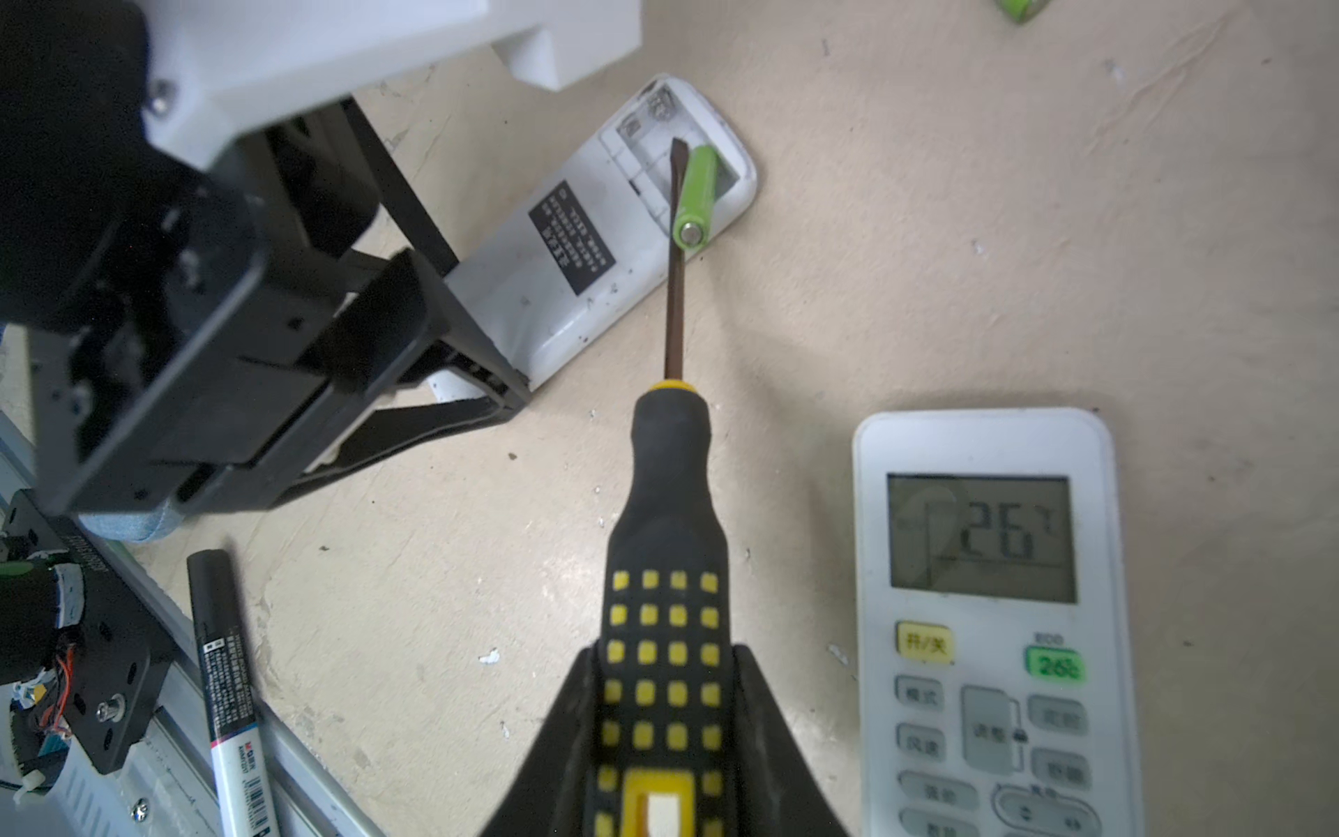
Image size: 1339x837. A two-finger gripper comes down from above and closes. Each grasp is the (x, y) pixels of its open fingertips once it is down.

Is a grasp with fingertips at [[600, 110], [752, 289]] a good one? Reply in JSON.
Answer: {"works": true}

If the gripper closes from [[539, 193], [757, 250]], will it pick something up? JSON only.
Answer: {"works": true}

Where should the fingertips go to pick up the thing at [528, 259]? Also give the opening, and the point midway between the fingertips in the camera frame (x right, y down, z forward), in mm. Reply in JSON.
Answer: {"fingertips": [[612, 104], [631, 352]], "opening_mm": 90, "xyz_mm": [-14, -63, 169]}

